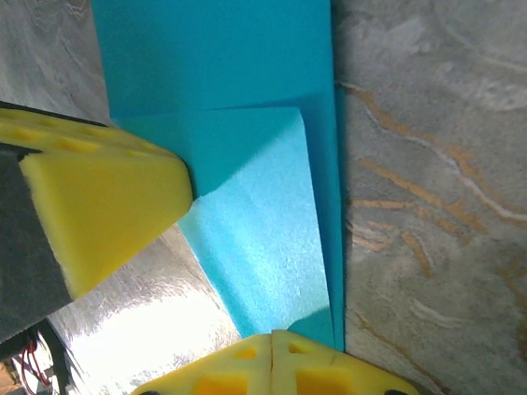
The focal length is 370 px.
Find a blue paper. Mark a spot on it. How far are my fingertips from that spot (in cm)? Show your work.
Where the fingertips would meet: pixel (272, 351), depth ≈ 9.3 cm
Blue paper: pixel (253, 212), depth ≈ 8.7 cm
Forward = object depth − fingertip depth = 8.7 − 9.3 = -0.6 cm
Right of the fingertips ≈ -0.5 cm
Down from the fingertips ≈ -3.6 cm
Straight-line distance = √(forward² + right² + down²) = √((-0.6)² + (-0.5)² + (-3.6)²) = 3.7 cm
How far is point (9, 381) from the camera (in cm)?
78.1
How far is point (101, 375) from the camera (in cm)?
24.7
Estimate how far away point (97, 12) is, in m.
0.120
